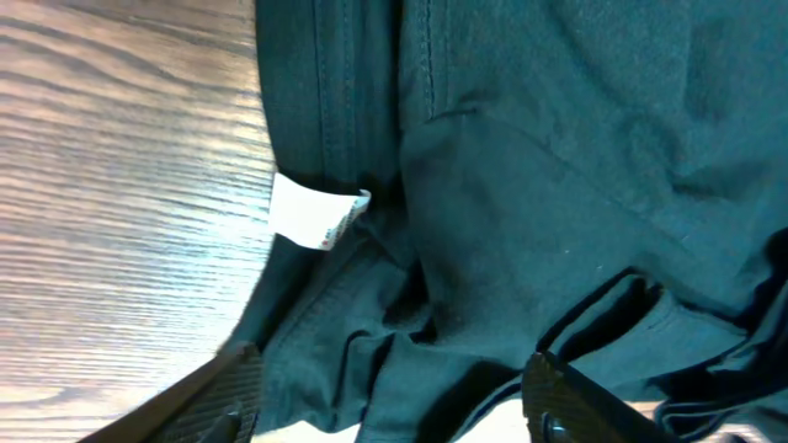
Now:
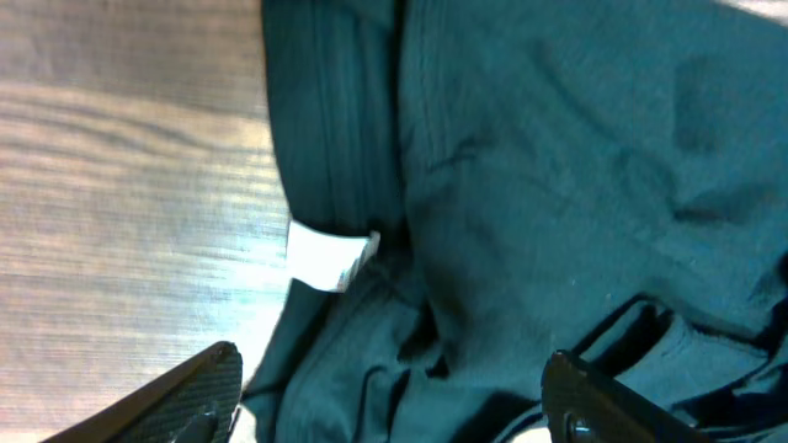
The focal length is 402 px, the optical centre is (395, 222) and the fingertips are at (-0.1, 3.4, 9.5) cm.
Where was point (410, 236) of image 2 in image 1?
[404, 192]
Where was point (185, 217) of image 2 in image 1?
[160, 159]
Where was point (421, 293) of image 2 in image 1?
[411, 254]
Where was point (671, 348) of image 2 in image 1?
[657, 323]
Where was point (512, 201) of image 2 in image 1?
[512, 162]
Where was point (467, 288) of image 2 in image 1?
[460, 250]
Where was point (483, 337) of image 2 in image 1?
[473, 301]
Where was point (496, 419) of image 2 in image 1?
[479, 386]
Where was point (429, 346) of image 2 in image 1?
[416, 309]
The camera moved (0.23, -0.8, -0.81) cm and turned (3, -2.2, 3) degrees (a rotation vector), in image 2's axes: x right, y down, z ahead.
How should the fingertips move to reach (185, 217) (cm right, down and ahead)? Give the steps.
Match in image 1: (160, 159)
Lens distortion: small
With the camera's turn undone = (160, 159) rotated by (-3, 2.2, -3) degrees = (179, 193)
Shift in y = 193 − 217 = -24 px
Pixels from centre = 193 − 222 = -29 px
Depth = (focal length × move down − pixels from centre × move ahead) / shift = (402 × (-0.8) − (-29) × (-0.81)) / (-24) = (-321.6 − 23.49) / (-24) = -345.09 / (-24) = 14.4 cm
Right of the camera = (x − centre x) × depth / focal length = (185 − 395) × 14.4 / 402 = -7.5 cm
Down from the camera = (y − centre y) × depth / focal length = (217 − 222) × 14.4 / 402 = -0.2 cm
Offset = (right, down, depth) − fingertips = (-7.5, -0.2, 14.4) − (-0.1, 3.4, 9.5) = (-7.4, -3.6, 4.9) cm
Is that point where the fingertips would close? no
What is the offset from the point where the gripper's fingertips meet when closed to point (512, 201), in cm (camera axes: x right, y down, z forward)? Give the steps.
Match in image 1: (512, 162)
Lens distortion: small
With the camera's turn undone = (512, 162) rotated by (-3, 2.2, -3) degrees = (525, 176)
Shift in y = 176 − 201 = -25 px
Pixels from centre = 176 − 222 = -46 px
Depth = (focal length × move down − pixels from centre × move ahead) / shift = (402 × (-0.8) − (-46) × (-0.81)) / (-25) = (-321.6 − 37.26) / (-25) = -358.86 / (-25) = 14.4 cm
Right of the camera = (x − centre x) × depth / focal length = (512 − 395) × 14.4 / 402 = 4.2 cm
Down from the camera = (y − centre y) × depth / focal length = (201 − 222) × 14.4 / 402 = -0.8 cm
Offset = (right, down, depth) − fingertips = (4.2, -0.8, 14.4) − (-0.1, 3.4, 9.5) = (4.3, -4.2, 4.9) cm
Is that point where the fingertips would close? no
